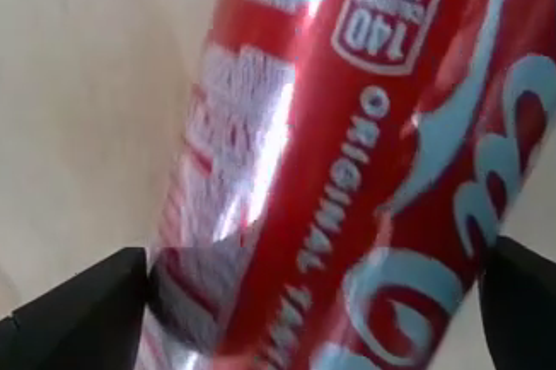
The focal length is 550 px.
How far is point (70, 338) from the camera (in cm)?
7.2
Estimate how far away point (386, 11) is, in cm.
7.3
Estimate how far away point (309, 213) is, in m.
0.081
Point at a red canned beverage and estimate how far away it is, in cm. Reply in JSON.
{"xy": [377, 173], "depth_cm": 7.8}
